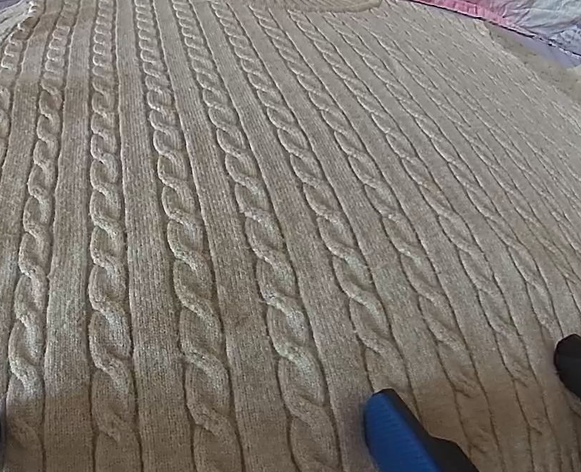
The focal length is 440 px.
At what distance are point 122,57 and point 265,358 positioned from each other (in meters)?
0.190

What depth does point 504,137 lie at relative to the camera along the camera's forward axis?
0.236 m

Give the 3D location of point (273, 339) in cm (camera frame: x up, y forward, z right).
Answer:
(-2.9, 12.1, -0.4)

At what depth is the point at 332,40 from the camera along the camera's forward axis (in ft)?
0.915

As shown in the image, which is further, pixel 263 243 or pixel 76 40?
pixel 76 40

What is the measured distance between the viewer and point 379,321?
132 millimetres

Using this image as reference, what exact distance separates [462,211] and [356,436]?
110mm

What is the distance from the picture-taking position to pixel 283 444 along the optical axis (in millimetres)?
102

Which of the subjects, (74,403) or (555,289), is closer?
(74,403)

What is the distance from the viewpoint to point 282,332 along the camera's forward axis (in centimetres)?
12.3

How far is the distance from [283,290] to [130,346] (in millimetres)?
48

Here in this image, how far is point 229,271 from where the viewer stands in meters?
0.134

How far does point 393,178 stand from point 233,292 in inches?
3.59

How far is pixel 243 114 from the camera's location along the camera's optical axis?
0.638ft

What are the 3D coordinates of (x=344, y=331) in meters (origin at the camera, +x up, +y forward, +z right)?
(-0.028, 0.128, 0.017)

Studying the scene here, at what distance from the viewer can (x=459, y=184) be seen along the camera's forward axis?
19.1 centimetres

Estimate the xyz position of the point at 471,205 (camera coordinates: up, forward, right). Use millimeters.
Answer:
(15, 182, 81)

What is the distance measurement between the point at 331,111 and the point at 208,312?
0.425 feet

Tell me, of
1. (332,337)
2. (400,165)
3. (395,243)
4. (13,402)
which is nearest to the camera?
(13,402)

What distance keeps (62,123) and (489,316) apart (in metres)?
0.189

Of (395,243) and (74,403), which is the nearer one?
(74,403)

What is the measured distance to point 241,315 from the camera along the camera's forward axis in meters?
0.124

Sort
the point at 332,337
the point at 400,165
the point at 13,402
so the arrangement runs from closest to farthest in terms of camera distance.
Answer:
1. the point at 13,402
2. the point at 332,337
3. the point at 400,165
